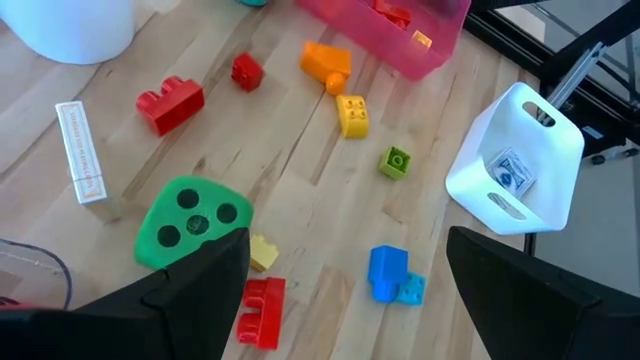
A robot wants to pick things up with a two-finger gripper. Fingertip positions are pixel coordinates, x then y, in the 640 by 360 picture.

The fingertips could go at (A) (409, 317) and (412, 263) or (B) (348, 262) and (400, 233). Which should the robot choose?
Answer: A

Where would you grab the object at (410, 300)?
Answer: [[387, 241], [401, 315]]

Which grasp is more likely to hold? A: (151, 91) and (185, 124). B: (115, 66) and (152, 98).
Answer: A

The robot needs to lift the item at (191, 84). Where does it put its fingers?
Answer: [[151, 87], [189, 125]]

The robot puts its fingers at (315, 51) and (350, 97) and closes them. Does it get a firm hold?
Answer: No

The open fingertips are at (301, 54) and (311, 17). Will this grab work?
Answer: No

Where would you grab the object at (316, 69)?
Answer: [[309, 84], [354, 64]]

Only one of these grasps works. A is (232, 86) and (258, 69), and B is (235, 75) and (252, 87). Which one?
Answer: A

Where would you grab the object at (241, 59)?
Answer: [[222, 87], [265, 67]]

